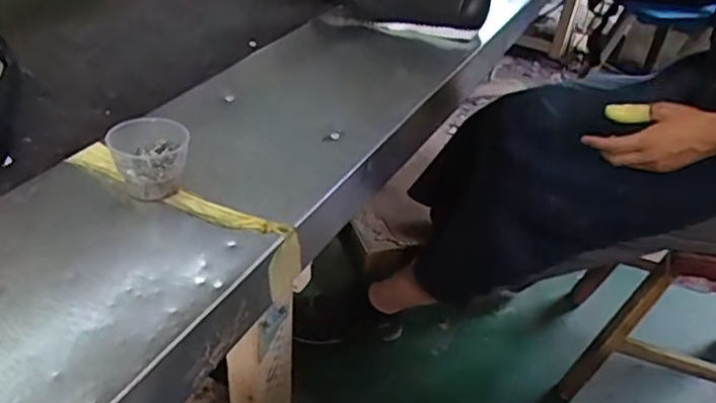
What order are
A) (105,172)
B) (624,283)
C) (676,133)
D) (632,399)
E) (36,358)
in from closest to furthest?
(36,358) → (105,172) → (676,133) → (632,399) → (624,283)

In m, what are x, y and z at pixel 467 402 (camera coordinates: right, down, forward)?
(0.211, 0.389, 1.216)

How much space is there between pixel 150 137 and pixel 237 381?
0.44 meters

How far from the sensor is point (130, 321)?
0.42 meters

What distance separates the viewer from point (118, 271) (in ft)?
1.51

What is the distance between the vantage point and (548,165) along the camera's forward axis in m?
0.93

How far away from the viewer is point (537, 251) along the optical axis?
99.5 cm

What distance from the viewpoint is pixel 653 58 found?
7.860 feet

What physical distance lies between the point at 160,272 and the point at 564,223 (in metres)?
0.65

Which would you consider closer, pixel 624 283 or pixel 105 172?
pixel 105 172

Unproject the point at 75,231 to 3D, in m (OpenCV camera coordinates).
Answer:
(-0.220, 0.023, 0.490)

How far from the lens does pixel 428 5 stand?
0.85 metres

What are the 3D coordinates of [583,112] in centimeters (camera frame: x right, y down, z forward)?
(35.5, -14.0, 99.0)

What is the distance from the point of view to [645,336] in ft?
4.61

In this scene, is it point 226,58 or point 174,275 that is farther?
point 226,58

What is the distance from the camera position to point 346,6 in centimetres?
89.9

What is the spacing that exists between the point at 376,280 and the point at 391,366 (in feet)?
0.56

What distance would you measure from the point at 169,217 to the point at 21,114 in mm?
302

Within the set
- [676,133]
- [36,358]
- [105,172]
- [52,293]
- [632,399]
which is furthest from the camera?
[632,399]

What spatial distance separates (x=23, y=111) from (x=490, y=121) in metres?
0.67

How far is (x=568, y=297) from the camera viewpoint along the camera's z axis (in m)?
1.47

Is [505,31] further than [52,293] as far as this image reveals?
Yes

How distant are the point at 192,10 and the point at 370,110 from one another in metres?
0.44
